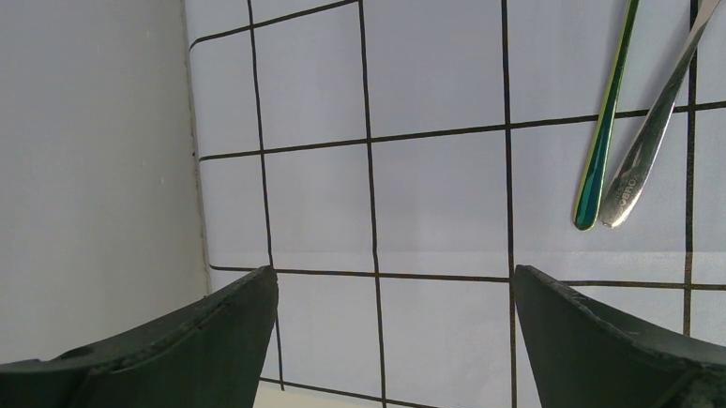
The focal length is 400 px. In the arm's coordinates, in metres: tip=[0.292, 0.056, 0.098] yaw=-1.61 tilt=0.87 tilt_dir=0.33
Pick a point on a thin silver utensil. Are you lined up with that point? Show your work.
Thin silver utensil: at (622, 194)
Spot straight below the gripper: (458, 245)
Error right in the picture ≈ 0.082 m
Error up in the picture ≈ 0.028 m
Picture right, in the arm's axes = (cos(yaw), sin(yaw)) = (cos(-1.61), sin(-1.61)) = (-0.039, -0.999)
Picture up, in the arm's axes = (-sin(yaw), cos(yaw)) = (0.999, -0.039)
Move = error right * picture right + error up * picture up = 0.082 * (-0.039, -0.999) + 0.028 * (0.999, -0.039) = (0.025, -0.083) m
Target = tip + move = (0.292, 0.056) + (0.025, -0.083) = (0.317, -0.027) m
Distance to move = sqrt(0.025^2 + (-0.083)^2) = 0.087 m
Lined up (within 0.02 m)? 0.087 >= 0.02, so no
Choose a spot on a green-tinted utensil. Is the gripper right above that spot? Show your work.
Green-tinted utensil: at (589, 196)
Spot straight below the gripper: (458, 245)
Error right in the picture ≈ 0.068 m
Error up in the picture ≈ 0.028 m
Picture right, in the arm's axes = (cos(yaw), sin(yaw)) = (cos(-1.61), sin(-1.61)) = (-0.039, -0.999)
Picture up, in the arm's axes = (-sin(yaw), cos(yaw)) = (0.999, -0.039)
Move = error right * picture right + error up * picture up = 0.068 * (-0.039, -0.999) + 0.028 * (0.999, -0.039) = (0.025, -0.069) m
Target = tip + move = (0.292, 0.056) + (0.025, -0.069) = (0.317, -0.013) m
Distance to move = sqrt(0.025^2 + (-0.069)^2) = 0.073 m
Lined up (within 0.02 m)? 0.073 >= 0.02, so no
